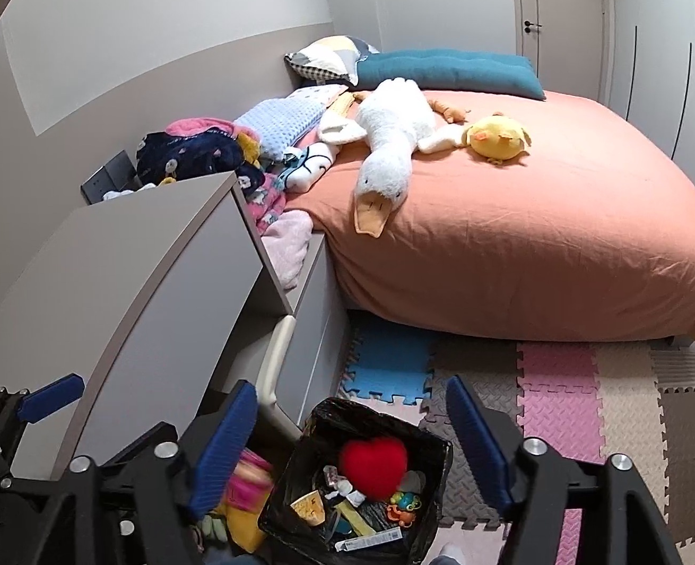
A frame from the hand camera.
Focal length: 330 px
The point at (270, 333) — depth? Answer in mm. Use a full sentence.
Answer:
The point at (270, 333) is at a depth of 627 mm.
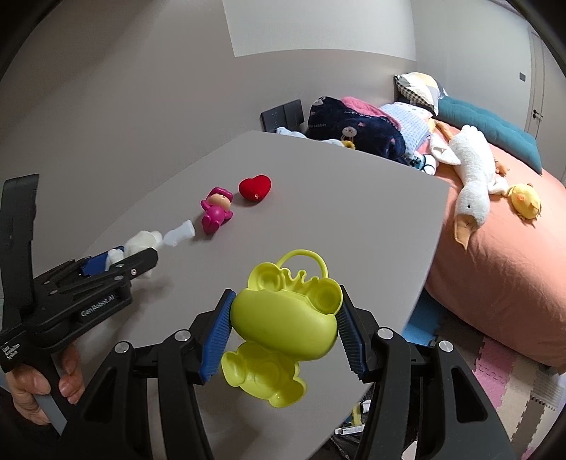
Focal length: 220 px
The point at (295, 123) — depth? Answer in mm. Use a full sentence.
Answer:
The point at (295, 123) is at a depth of 643 mm.
